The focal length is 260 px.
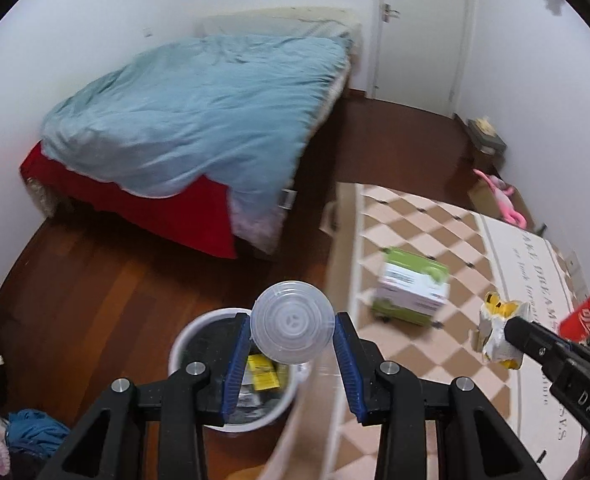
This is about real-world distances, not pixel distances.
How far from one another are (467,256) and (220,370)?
465 millimetres

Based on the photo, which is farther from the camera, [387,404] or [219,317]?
[219,317]

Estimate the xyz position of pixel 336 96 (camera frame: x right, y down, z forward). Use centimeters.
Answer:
(19.1, -65.3, 103.8)

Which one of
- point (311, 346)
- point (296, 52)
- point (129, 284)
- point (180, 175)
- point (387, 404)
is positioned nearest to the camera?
point (387, 404)

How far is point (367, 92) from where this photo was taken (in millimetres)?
2223

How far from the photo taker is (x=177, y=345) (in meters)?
0.447

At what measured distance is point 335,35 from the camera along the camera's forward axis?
1.717 metres

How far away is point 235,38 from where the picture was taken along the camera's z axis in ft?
4.989

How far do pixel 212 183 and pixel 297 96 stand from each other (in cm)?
32.4

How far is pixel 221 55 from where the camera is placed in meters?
1.341

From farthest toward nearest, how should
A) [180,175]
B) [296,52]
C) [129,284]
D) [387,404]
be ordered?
[296,52] > [129,284] > [180,175] > [387,404]

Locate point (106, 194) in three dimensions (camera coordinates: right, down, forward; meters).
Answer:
(-0.736, -0.187, 0.808)

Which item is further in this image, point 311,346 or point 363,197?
point 363,197

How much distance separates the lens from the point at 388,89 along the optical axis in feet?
6.989

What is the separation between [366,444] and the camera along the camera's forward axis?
217 millimetres

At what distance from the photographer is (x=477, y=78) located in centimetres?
148.5

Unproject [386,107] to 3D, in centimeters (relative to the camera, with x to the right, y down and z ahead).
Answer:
(86.3, -125.7, 211.0)

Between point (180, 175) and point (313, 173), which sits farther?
point (313, 173)

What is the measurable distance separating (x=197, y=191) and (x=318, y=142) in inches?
42.79

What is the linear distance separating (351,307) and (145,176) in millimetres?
609

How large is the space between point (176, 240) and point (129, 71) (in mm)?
1368

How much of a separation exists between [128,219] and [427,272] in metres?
1.035

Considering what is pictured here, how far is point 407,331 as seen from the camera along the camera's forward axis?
312 mm
